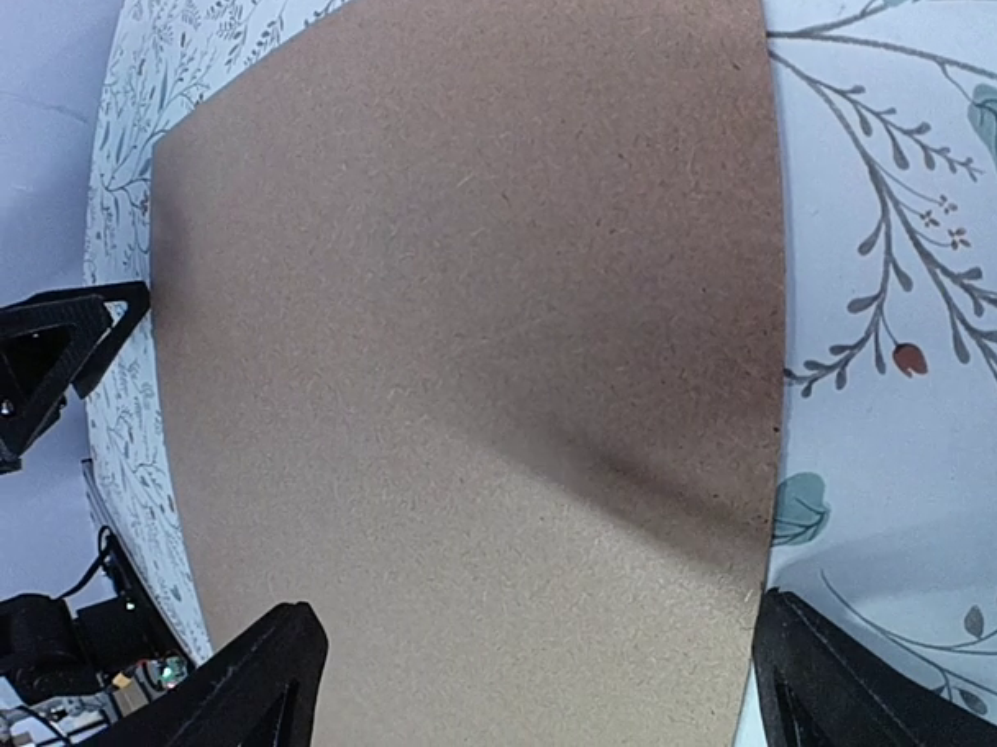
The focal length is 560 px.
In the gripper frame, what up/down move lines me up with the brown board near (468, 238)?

5.7 centimetres up

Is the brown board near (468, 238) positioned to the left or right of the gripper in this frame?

left

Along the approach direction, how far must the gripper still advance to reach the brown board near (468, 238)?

6.4 centimetres

